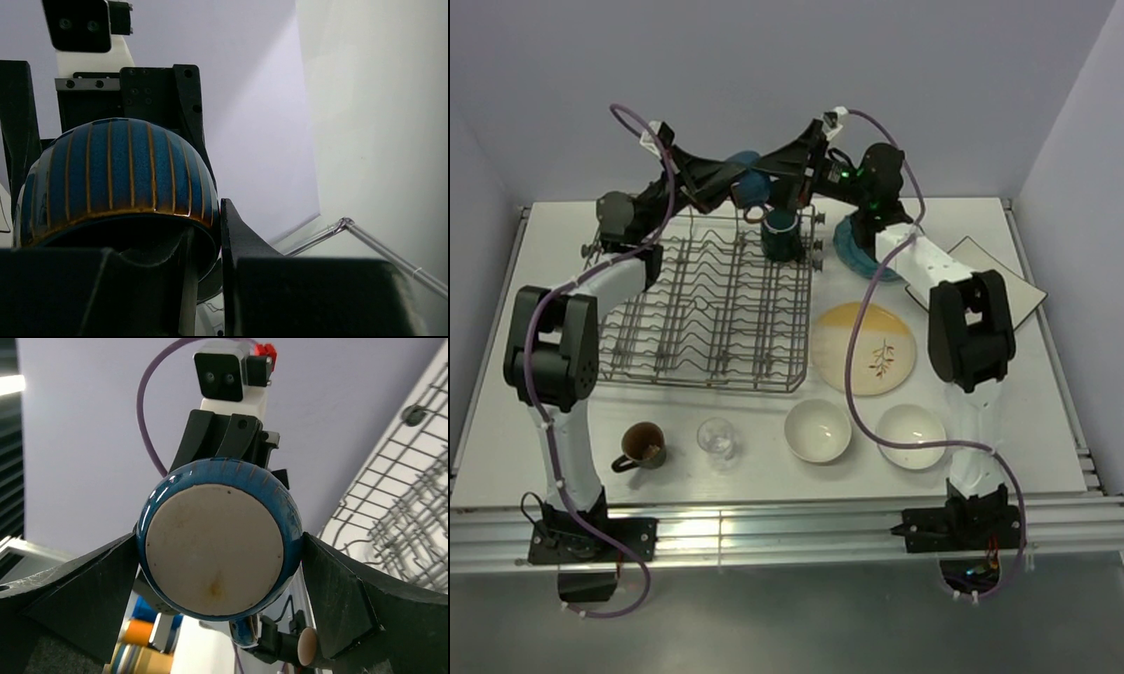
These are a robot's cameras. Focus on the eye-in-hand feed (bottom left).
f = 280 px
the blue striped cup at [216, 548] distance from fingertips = 1.0 in
